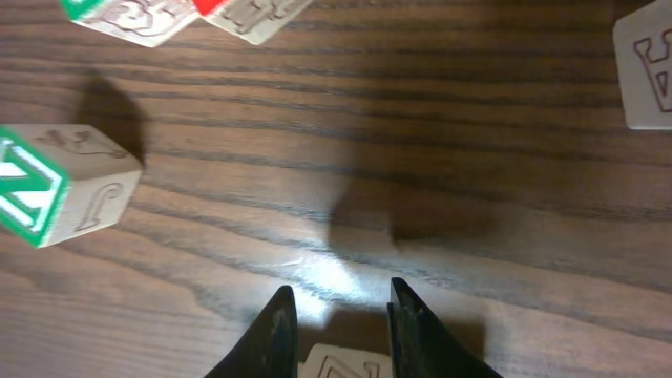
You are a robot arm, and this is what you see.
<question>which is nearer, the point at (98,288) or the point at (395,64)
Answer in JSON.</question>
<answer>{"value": "point at (395,64)"}</answer>
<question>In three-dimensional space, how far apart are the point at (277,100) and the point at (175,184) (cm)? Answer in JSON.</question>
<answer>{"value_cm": 5.1}</answer>
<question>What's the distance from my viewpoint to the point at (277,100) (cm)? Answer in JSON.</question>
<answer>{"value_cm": 11.5}</answer>
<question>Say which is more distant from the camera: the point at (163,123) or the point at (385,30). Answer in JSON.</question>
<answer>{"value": "point at (163,123)"}</answer>
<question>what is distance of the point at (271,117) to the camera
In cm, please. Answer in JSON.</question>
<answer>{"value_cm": 11.6}</answer>
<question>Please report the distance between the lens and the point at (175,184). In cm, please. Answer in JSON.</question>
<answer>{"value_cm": 12.8}</answer>
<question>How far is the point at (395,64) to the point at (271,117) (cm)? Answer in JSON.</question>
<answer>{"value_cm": 4.4}</answer>
